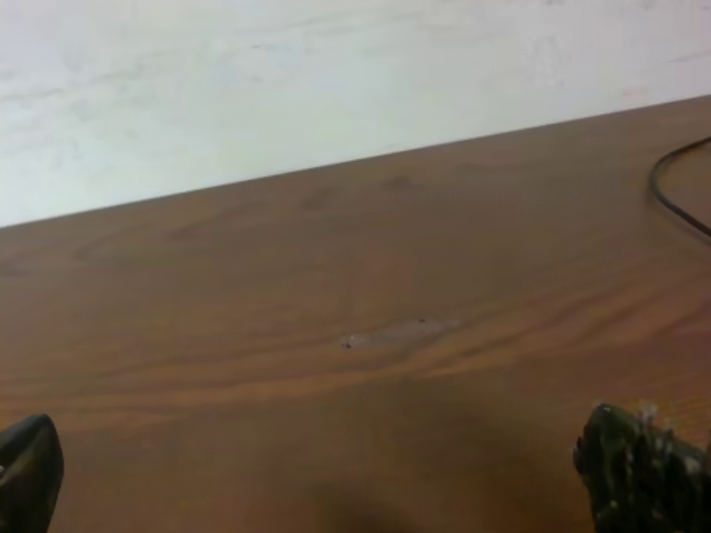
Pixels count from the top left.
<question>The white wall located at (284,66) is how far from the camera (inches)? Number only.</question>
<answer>21.5</answer>
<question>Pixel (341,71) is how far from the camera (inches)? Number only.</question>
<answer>21.9</answer>
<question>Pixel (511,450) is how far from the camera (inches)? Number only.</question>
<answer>10.6</answer>
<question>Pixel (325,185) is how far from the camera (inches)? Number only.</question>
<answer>21.8</answer>
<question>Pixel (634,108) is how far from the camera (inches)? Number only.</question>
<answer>24.0</answer>
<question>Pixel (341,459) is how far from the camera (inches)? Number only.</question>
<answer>10.8</answer>
